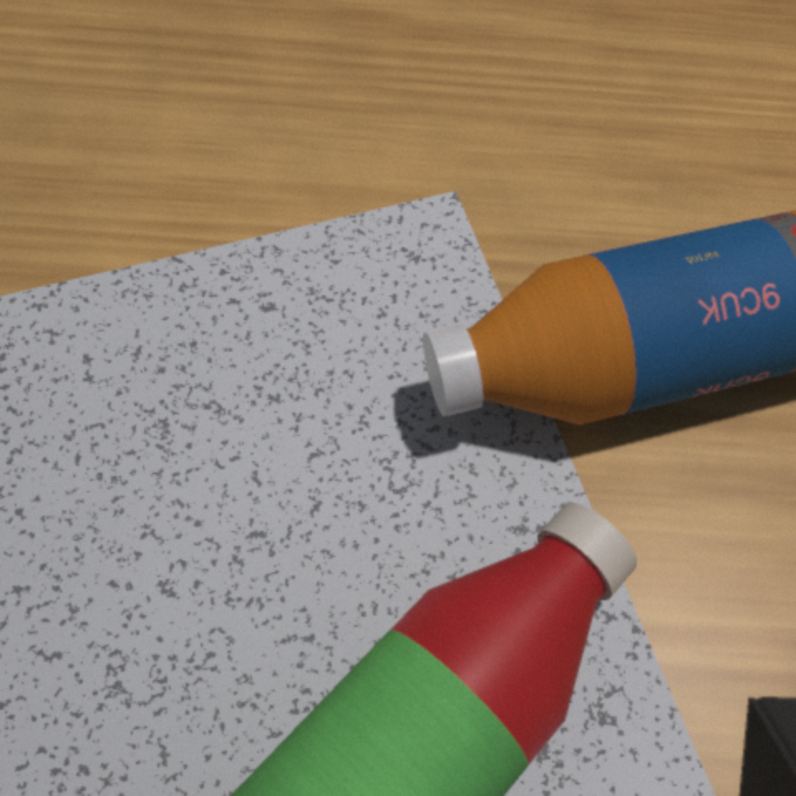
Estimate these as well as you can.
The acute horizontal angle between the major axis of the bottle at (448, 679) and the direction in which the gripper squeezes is 48°.
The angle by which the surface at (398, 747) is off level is 0°.
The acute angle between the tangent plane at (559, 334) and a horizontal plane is 34°.
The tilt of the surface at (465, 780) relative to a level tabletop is 40°.
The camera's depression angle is 62°.
